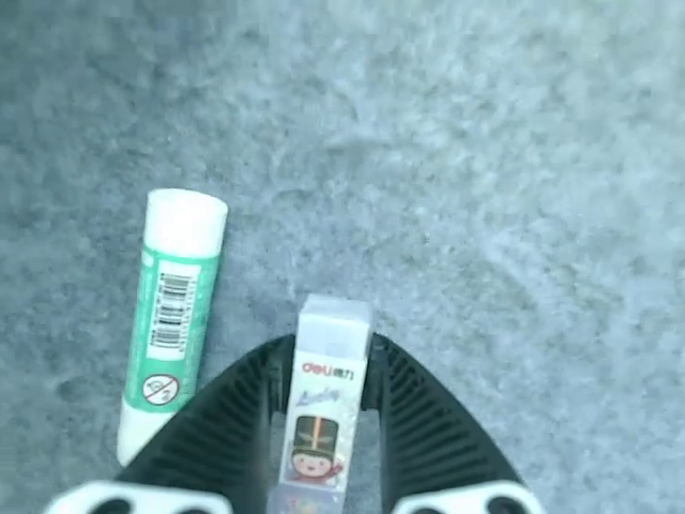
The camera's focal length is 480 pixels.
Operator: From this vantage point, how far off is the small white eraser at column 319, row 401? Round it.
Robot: 12 cm.
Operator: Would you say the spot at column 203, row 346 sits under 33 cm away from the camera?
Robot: Yep.
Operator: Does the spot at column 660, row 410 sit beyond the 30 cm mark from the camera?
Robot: Nope.
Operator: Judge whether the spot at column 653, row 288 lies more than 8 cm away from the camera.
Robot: Yep.
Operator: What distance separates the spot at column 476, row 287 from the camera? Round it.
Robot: 14 cm.
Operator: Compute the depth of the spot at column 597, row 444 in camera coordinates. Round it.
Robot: 15 cm.
